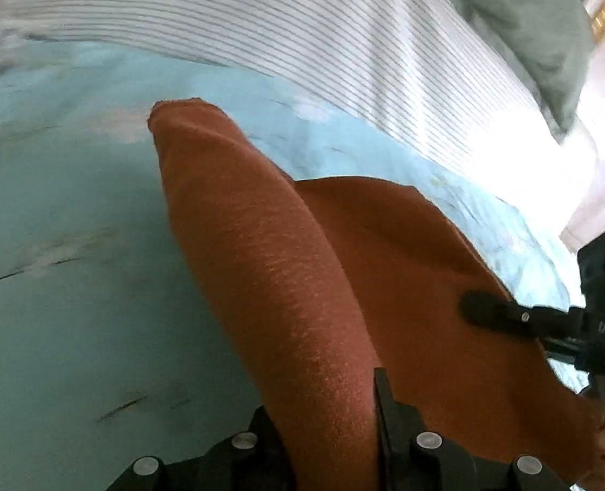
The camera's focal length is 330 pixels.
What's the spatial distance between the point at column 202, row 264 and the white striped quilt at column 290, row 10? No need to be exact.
approx. 15 in

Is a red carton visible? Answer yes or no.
no

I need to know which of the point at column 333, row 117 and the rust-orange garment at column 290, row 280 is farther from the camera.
the point at column 333, row 117

